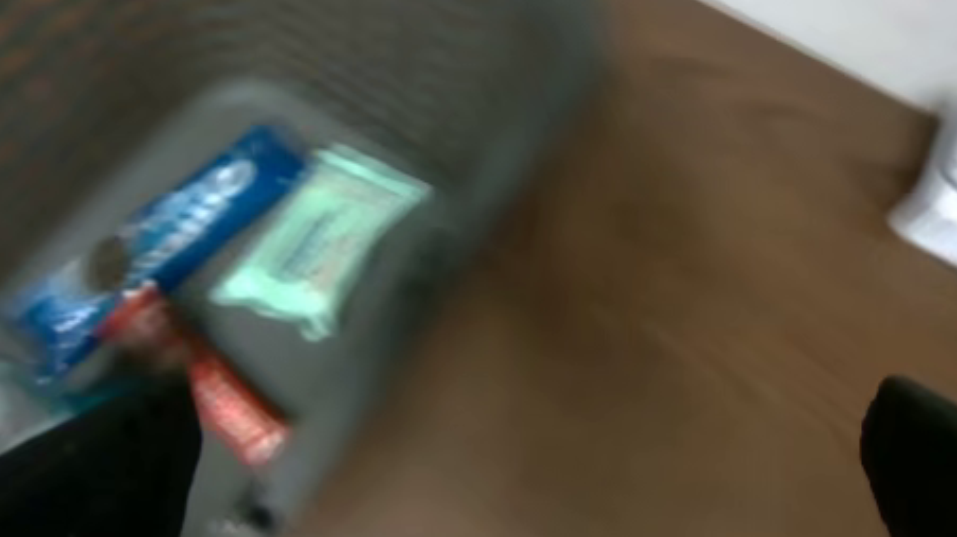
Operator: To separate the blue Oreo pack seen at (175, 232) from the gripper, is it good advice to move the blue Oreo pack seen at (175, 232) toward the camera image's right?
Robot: no
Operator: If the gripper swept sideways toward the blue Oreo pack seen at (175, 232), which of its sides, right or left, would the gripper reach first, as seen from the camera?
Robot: right
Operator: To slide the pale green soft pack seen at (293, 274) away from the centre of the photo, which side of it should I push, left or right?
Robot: right
